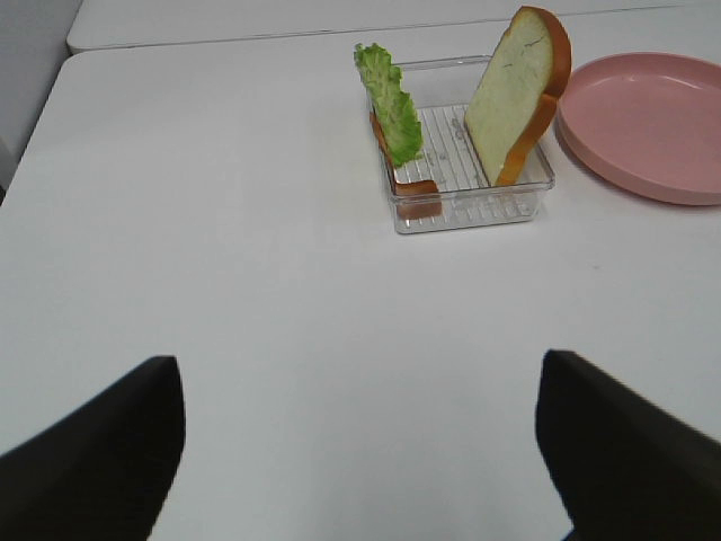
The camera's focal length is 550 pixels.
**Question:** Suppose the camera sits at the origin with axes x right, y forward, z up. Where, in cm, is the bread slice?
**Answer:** 13.0, 47.1, 11.5

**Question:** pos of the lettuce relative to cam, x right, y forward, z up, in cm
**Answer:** 3.8, 54.6, 12.8

